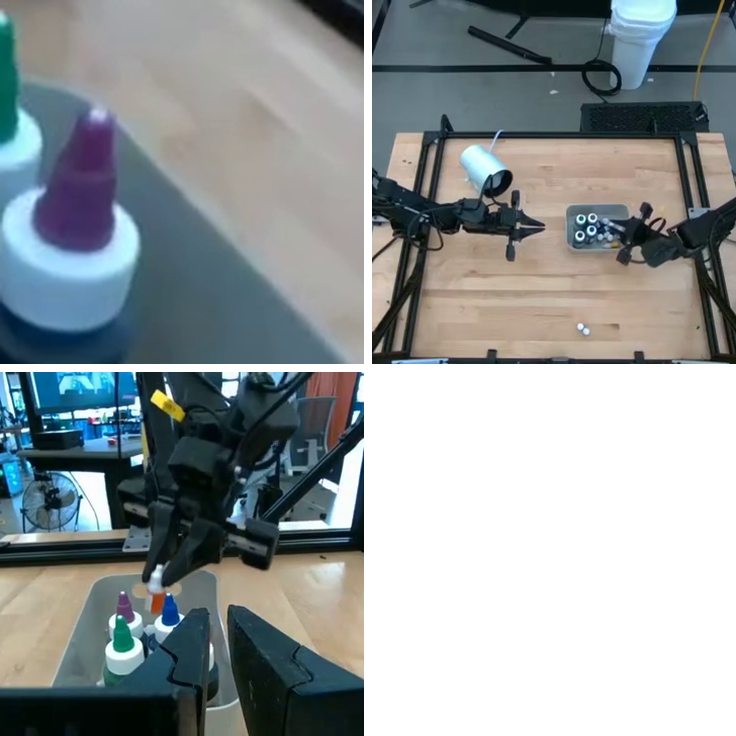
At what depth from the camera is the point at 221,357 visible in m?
0.188

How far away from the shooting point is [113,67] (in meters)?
0.420

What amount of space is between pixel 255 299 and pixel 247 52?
1.017ft

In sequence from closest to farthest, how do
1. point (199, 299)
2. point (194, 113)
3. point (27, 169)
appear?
point (27, 169), point (199, 299), point (194, 113)

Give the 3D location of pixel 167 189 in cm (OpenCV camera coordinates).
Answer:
(-0.4, 0.2, 20.1)

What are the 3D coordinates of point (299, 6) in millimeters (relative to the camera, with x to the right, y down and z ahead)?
(72, -111, 551)

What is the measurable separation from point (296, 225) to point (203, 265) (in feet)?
0.533

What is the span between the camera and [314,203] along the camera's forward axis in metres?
0.368

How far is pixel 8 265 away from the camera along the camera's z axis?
0.142 m

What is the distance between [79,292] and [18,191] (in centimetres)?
3.2

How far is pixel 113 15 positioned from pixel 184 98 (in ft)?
0.282

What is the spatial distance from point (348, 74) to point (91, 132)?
373 mm

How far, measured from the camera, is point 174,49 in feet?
1.486

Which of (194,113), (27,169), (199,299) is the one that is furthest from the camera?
(194,113)

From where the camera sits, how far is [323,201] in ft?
1.213

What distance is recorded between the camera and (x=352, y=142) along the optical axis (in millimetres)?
421

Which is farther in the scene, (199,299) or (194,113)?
(194,113)

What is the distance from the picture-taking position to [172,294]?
202 mm

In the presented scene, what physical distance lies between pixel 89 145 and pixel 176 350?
0.278ft

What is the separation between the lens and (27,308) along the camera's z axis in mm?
143

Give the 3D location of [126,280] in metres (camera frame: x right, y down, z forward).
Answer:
(-0.011, 0.018, 0.147)

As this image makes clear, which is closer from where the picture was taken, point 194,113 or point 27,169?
point 27,169
